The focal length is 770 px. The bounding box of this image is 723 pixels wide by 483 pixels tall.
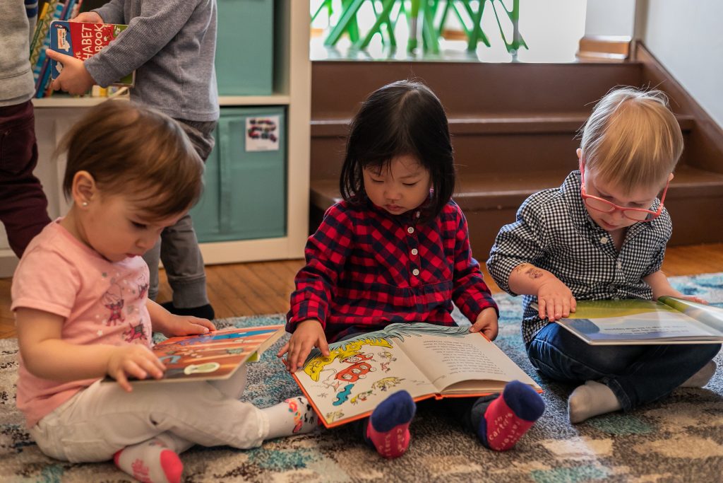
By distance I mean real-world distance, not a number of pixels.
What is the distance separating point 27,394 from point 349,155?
21.2 inches

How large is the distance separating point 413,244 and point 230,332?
32 centimetres

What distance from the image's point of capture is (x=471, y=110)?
2385mm

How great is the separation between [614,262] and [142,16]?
0.90m

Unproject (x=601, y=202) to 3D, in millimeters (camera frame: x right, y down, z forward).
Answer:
(366, -59, 1173)

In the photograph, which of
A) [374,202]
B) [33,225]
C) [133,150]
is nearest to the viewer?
[133,150]

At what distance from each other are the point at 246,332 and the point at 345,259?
9.4 inches

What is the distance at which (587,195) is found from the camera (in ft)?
3.88

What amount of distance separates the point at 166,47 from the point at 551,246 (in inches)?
30.6

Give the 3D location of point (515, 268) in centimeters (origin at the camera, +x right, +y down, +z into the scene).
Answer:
(25, 4, 123)

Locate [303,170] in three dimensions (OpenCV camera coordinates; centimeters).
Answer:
(-15, -18, 196)

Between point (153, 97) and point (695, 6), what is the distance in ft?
5.98

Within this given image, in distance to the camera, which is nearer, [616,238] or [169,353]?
[169,353]

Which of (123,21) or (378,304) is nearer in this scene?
(378,304)

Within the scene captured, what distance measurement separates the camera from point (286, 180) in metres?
1.95

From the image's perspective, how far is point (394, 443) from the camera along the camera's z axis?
94 cm

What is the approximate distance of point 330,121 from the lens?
81.6 inches

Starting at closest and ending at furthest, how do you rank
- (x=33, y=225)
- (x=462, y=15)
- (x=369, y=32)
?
(x=33, y=225)
(x=369, y=32)
(x=462, y=15)

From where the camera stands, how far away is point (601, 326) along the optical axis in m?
1.09

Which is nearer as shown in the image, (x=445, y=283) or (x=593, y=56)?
(x=445, y=283)

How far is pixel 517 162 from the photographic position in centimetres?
233

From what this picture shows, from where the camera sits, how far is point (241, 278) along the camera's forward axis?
1825 millimetres

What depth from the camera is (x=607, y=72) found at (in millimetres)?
2543
